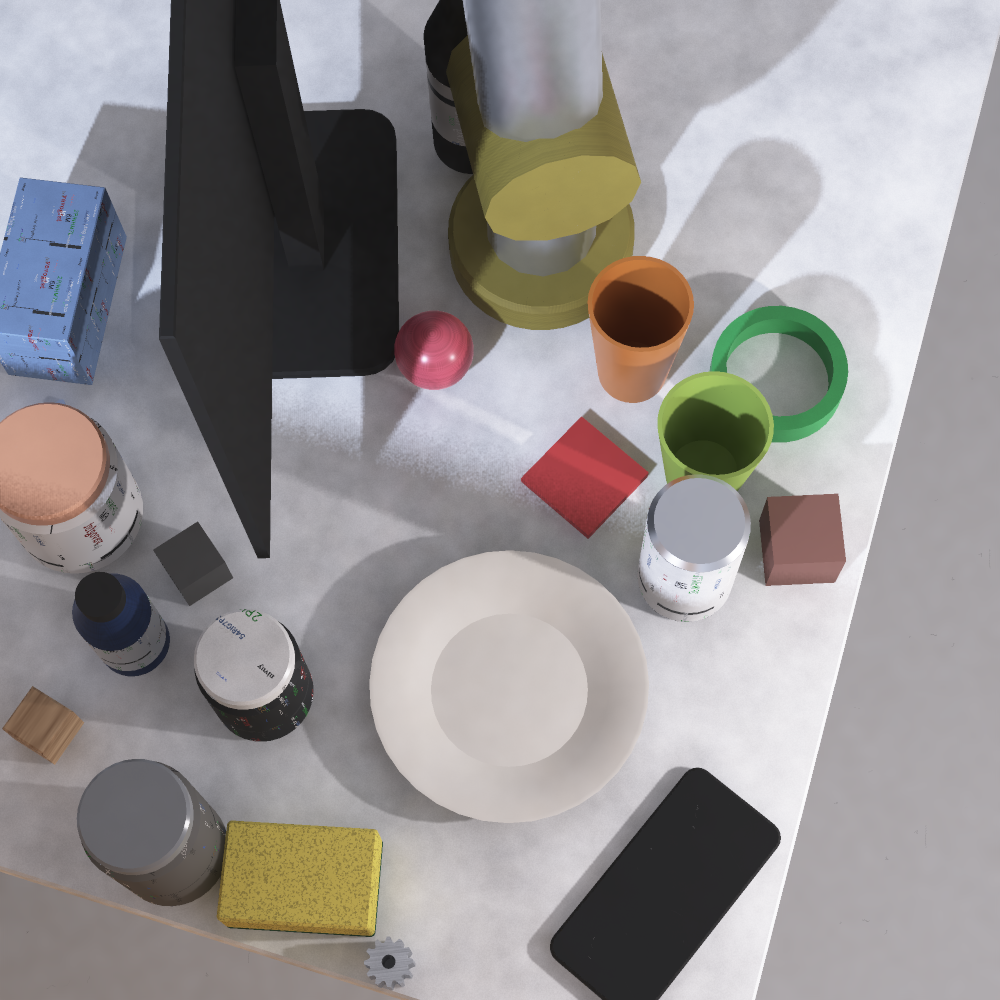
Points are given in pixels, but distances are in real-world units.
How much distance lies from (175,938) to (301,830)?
0.978 metres

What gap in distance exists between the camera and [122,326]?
1358 mm

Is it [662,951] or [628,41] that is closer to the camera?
[662,951]

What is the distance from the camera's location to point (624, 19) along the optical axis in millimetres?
1441

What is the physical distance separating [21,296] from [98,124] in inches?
7.88

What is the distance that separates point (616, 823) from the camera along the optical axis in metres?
1.228

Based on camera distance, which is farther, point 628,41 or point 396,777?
point 628,41

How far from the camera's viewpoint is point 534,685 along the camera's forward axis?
4.122 feet

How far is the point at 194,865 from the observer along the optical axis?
1.138 meters

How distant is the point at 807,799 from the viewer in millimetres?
2134

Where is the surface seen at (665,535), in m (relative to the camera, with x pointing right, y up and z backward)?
(0.105, -0.023, -1.167)

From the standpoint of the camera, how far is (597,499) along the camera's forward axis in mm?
1297

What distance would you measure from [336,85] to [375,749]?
523mm

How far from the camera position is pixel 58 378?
133.8 cm

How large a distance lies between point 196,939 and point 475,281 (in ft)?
3.475

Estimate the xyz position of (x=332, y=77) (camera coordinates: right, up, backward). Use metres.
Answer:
(-0.130, 0.328, -1.427)

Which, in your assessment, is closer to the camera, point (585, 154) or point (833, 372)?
point (585, 154)

